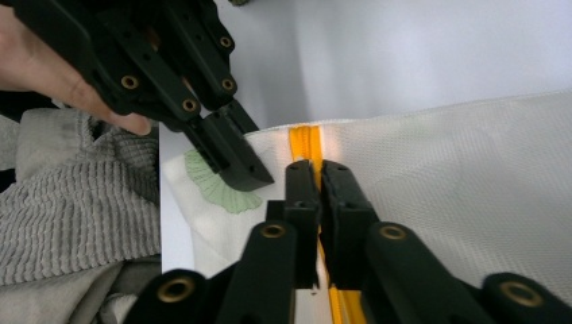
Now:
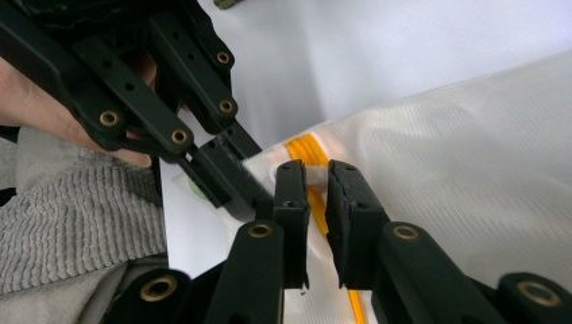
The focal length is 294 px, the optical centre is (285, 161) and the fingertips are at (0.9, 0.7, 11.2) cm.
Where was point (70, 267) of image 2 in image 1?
[65, 264]
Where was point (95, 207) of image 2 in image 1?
[93, 203]
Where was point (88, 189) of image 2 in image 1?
[87, 184]
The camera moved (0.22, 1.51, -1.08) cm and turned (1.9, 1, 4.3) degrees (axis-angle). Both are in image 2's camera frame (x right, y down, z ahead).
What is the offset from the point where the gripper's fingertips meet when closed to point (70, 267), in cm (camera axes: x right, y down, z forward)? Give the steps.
Same point in image 1: (65, 264)
Lens distortion: small
With the camera's turn undone = (65, 264) rotated by (-1.9, -1, -4.3) degrees = (63, 293)
Parallax in y = 293 - 267 = 26 px
Pixels from centre = 293 - 161 = 132 px
Depth = (focal length * move down - pixels from centre * move ahead) / parallax = (294 * 1.51 - 132 * (-1.08)) / 26 = (443.94 - (-142.56)) / 26 = 586.5 / 26 = 22.6 cm
Right of the camera: about -16.7 cm
Down from the camera: about 8.2 cm
From the fingertips = (right, down, depth) - fingertips = (-16.7, 8.2, 22.6) - (0.9, 0.7, 11.2) = (-17.6, 7.5, 11.4) cm
Between the fingers? no
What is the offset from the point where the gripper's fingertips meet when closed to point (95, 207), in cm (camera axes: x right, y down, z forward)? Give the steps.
Same point in image 1: (93, 203)
Lens distortion: small
With the camera's turn undone = (93, 203) rotated by (-1.9, -1, -4.3) degrees = (89, 228)
Parallax in y = 228 - 207 = 21 px
Pixels from centre = 228 - 161 = 67 px
Depth = (focal length * move down - pixels from centre * move ahead) / parallax = (294 * 1.51 - 67 * (-1.08)) / 21 = (443.94 - (-72.36)) / 21 = 516.3 / 21 = 24.6 cm
Right of the camera: about -16.1 cm
Down from the camera: about 3.8 cm
From the fingertips = (right, down, depth) - fingertips = (-16.1, 3.8, 24.6) - (0.9, 0.7, 11.2) = (-17.0, 3.1, 13.4) cm
Between the fingers? no
